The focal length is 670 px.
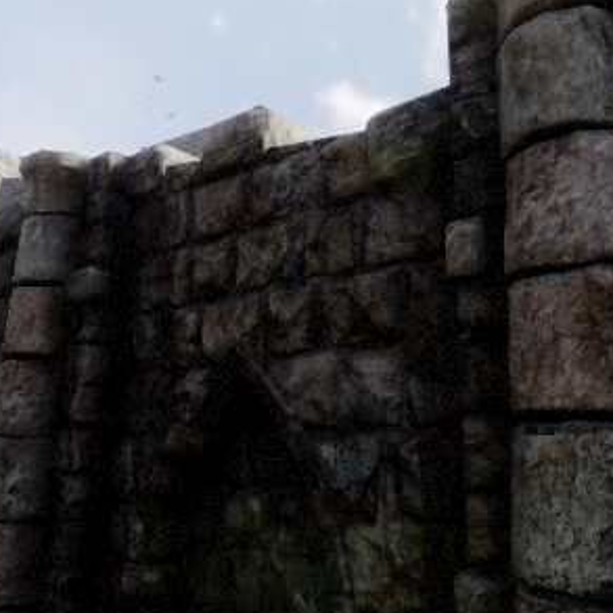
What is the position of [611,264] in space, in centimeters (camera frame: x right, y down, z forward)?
(124, -17, 259)

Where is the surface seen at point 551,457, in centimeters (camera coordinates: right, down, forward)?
(95, 57, 254)

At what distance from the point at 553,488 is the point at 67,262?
4601mm

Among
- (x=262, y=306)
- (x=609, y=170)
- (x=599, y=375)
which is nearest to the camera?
(x=599, y=375)

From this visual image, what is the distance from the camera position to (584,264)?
8.56 feet

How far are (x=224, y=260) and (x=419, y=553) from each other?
97.3 inches

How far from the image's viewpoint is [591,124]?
2.73 m

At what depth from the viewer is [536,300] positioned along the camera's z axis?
8.88 ft

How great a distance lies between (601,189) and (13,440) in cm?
476

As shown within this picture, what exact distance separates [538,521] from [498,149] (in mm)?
1775

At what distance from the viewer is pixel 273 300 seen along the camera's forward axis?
4547mm

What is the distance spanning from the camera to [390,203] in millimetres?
4003

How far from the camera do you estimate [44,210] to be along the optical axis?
5.94 m

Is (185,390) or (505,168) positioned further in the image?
(185,390)

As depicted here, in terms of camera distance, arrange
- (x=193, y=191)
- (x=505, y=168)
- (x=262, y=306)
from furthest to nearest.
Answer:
(x=193, y=191)
(x=262, y=306)
(x=505, y=168)

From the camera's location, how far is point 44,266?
5.82 metres

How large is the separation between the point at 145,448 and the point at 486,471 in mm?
2948

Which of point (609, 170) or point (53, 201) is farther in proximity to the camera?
point (53, 201)

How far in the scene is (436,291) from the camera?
368 centimetres

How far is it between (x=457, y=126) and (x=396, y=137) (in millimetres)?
539

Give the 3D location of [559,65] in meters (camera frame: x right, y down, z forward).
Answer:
(1.13, -1.08, 2.82)

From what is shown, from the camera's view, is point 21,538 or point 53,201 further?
point 53,201

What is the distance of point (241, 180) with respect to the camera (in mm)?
4998
